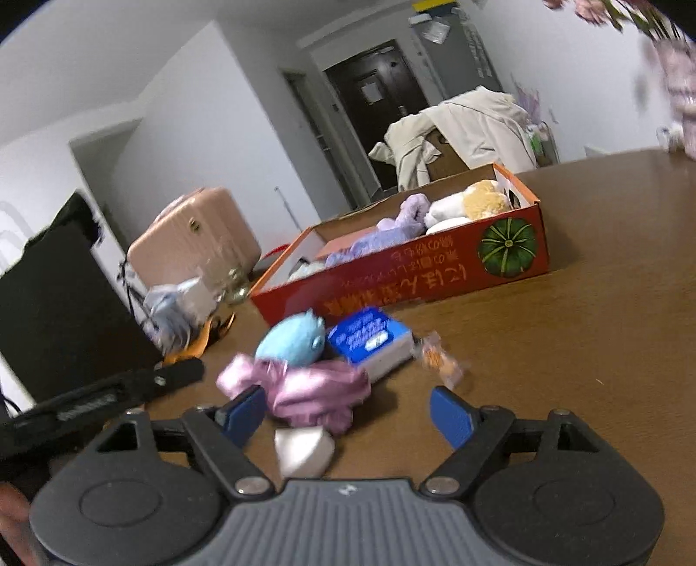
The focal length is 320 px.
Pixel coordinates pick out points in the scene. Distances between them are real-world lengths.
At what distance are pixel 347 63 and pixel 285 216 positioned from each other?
9.041 ft

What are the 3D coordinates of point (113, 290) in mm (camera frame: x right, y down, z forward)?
(-409, -41, 450)

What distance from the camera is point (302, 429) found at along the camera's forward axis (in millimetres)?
221

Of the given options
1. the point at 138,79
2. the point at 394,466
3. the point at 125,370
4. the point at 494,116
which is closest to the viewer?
the point at 394,466

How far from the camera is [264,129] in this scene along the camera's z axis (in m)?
2.46

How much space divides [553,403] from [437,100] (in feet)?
15.38

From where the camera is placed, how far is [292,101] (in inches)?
112.91

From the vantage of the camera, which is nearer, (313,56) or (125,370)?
(125,370)

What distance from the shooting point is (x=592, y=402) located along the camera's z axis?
0.15 metres

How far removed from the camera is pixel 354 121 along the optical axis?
4104 mm

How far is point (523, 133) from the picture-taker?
0.84 m

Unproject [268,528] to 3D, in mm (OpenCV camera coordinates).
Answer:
(-13, 35, 43)

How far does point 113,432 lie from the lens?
65 mm

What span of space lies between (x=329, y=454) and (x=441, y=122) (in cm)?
111.7

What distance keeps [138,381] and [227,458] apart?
125 mm

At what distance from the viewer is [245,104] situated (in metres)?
2.33

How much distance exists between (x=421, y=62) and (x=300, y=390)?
15.670 feet

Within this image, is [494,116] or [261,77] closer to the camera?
[494,116]

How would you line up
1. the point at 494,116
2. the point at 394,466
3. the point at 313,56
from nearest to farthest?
the point at 394,466 → the point at 494,116 → the point at 313,56

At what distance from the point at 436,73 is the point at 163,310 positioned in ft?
9.45

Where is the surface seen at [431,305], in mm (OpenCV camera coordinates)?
(80, -8, 312)

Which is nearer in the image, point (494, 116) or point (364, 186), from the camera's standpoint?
point (494, 116)

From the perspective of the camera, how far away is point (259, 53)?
8.011ft
